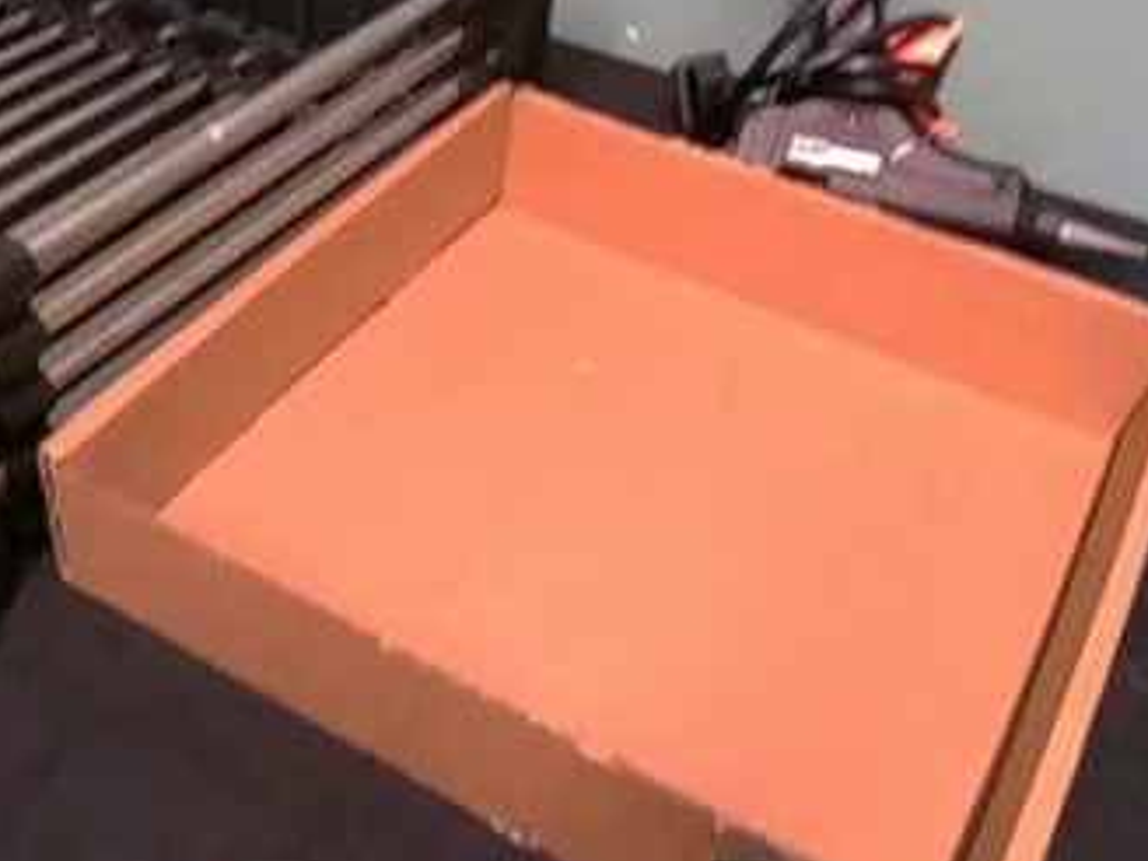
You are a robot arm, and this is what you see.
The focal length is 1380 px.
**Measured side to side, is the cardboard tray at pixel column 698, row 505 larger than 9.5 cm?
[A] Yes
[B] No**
A

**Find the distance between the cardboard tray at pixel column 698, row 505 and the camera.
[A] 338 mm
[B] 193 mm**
A

